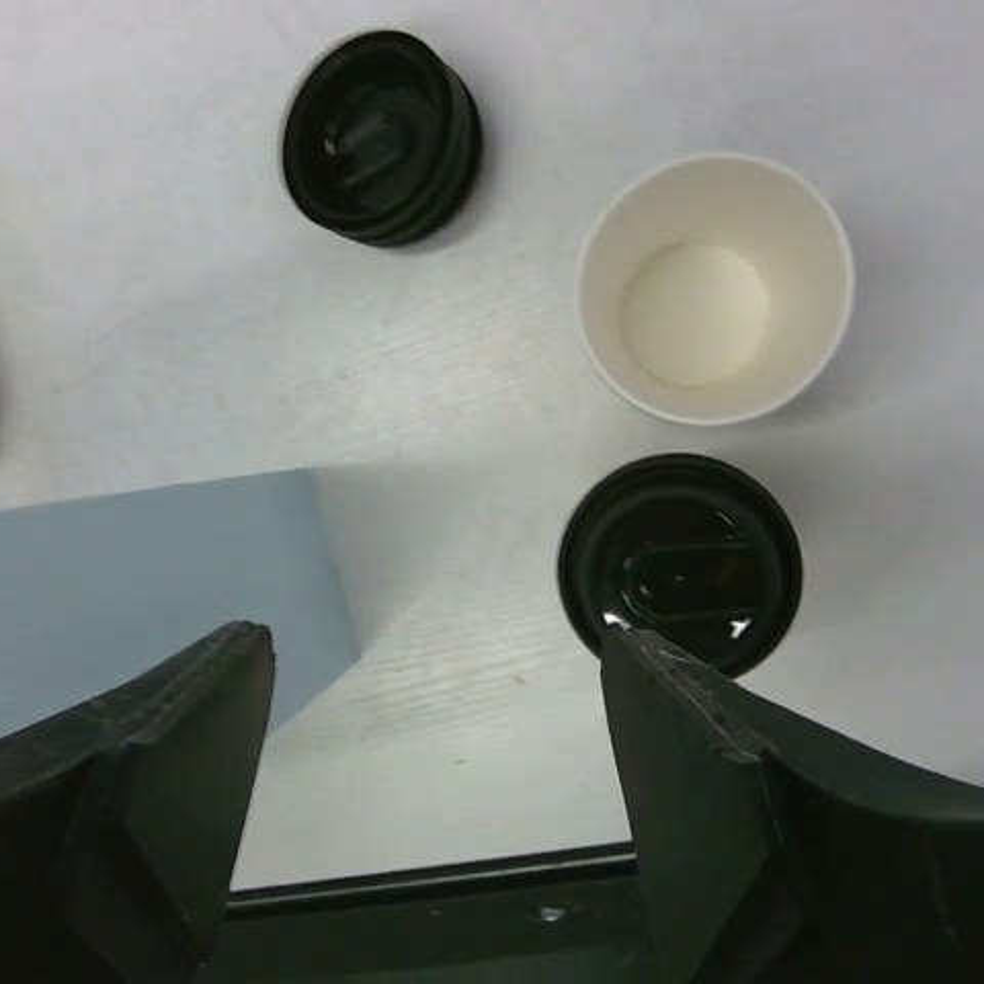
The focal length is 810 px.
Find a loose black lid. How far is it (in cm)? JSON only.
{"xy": [380, 138], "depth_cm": 36.9}
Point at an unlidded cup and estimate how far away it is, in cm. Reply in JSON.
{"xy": [714, 288], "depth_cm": 34.2}
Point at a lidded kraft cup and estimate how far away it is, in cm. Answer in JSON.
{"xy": [679, 564], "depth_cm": 28.9}
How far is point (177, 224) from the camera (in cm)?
43.6
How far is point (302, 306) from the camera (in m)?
0.423
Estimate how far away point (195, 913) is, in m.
0.102
